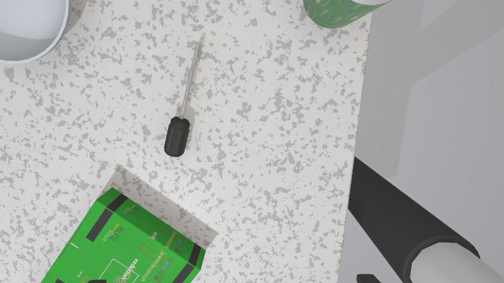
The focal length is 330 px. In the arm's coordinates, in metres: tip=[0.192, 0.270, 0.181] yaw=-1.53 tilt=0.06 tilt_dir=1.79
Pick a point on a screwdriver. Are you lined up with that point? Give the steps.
Screwdriver: at (180, 123)
Spot straight below the gripper: (244, 147)
Gap right in the image ≈ -0.070 m
Gap up in the image ≈ 0.031 m
Image right, in the arm's axes = (cos(yaw), sin(yaw)) = (cos(-1.53), sin(-1.53)) = (0.041, -0.999)
Image up, in the arm's axes = (-sin(yaw), cos(yaw)) = (0.999, 0.041)
Move = gap right × image right + gap up × image up = -0.070 × (0.041, -0.999) + 0.031 × (0.999, 0.041) = (0.028, 0.071) m
Goal = tip + move = (0.192, 0.270) + (0.028, 0.071) = (0.220, 0.341) m
Length of the move = √(0.028² + 0.071²) = 0.076 m
Lined up (within 0.02 m)? 0.076 ≥ 0.02, so no
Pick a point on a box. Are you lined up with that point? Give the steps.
Box: at (123, 256)
Spot straight below the gripper: (244, 147)
Gap right in the image ≈ -0.137 m
Gap up in the image ≈ -0.116 m
Image right, in the arm's axes = (cos(yaw), sin(yaw)) = (cos(-1.53), sin(-1.53)) = (0.041, -0.999)
Image up, in the arm's axes = (-sin(yaw), cos(yaw)) = (0.999, 0.041)
Move = gap right × image right + gap up × image up = -0.137 × (0.041, -0.999) + (-0.116) × (0.999, 0.041) = (-0.122, 0.132) m
Goal = tip + move = (0.192, 0.270) + (-0.122, 0.132) = (0.070, 0.402) m
Length of the move = √((-0.122)² + 0.132²) = 0.180 m
Lined up (within 0.02 m)? 0.180 ≥ 0.02, so no
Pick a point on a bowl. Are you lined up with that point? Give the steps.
Bowl: at (18, 28)
Spot straight below the gripper: (244, 147)
Gap right in the image ≈ -0.247 m
Gap up in the image ≈ 0.134 m
Image right, in the arm's axes = (cos(yaw), sin(yaw)) = (cos(-1.53), sin(-1.53)) = (0.041, -0.999)
Image up, in the arm's axes = (-sin(yaw), cos(yaw)) = (0.999, 0.041)
Move = gap right × image right + gap up × image up = -0.247 × (0.041, -0.999) + 0.134 × (0.999, 0.041) = (0.124, 0.252) m
Goal = tip + move = (0.192, 0.270) + (0.124, 0.252) = (0.316, 0.522) m
Length of the move = √(0.124² + 0.252²) = 0.281 m
Lined up (within 0.02 m)? 0.281 ≥ 0.02, so no
